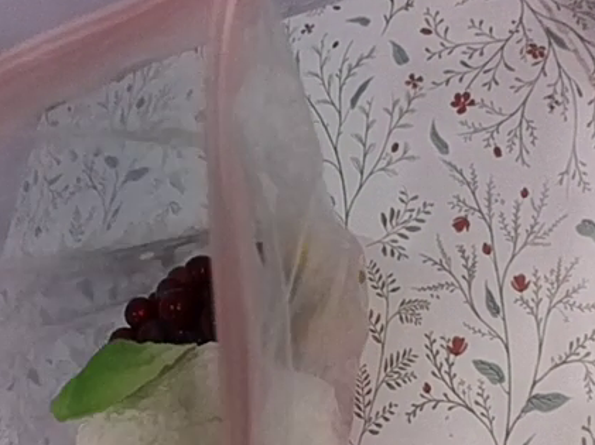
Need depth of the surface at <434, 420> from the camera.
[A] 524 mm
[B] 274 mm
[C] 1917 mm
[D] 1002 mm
B
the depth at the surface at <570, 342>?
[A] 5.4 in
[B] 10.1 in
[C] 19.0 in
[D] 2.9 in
B
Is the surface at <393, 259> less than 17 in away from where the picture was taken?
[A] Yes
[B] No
A
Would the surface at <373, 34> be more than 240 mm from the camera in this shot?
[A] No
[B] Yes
B
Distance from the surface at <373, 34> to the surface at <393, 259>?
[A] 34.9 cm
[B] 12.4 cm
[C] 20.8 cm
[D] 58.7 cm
C
